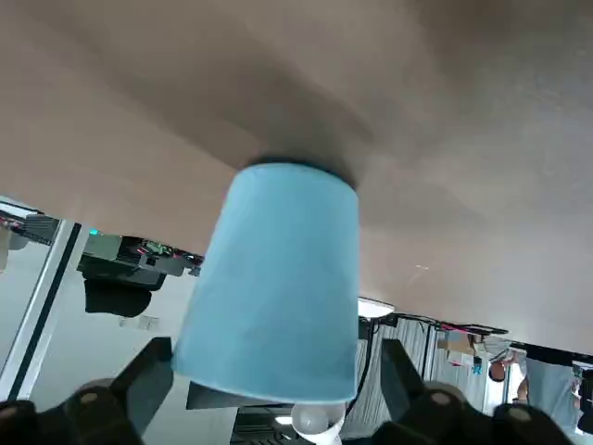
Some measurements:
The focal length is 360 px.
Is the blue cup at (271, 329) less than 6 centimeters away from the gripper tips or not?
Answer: yes
